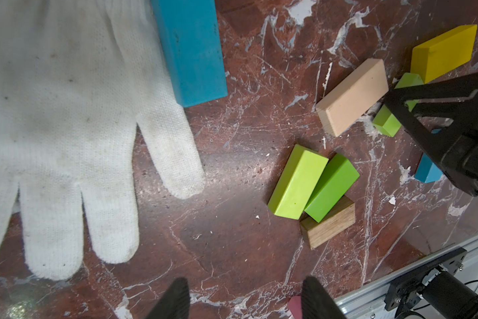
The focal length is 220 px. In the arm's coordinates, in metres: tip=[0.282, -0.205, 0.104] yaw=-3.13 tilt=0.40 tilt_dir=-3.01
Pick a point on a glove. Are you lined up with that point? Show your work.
Glove: at (32, 102)
Going straight down, the gripper lands at: (201, 190)
Error right in the image ≈ -0.079 m
Error up in the image ≈ 0.066 m
Image right, in the arm's axes = (cos(yaw), sin(yaw)) = (cos(-3.13), sin(-3.13)) = (-1.000, -0.012)
Image up, in the arm's axes = (-sin(yaw), cos(yaw)) = (0.012, -1.000)
Move = error right × image right + error up × image up = -0.079 × (-1.000, -0.012) + 0.066 × (0.012, -1.000) = (0.080, -0.065) m
Goal = tip + move = (0.282, -0.205) + (0.080, -0.065) = (0.362, -0.270) m
Length of the move = √(0.080² + (-0.065)²) = 0.103 m
Lined up (within 0.02 m)? 0.103 ≥ 0.02, so no
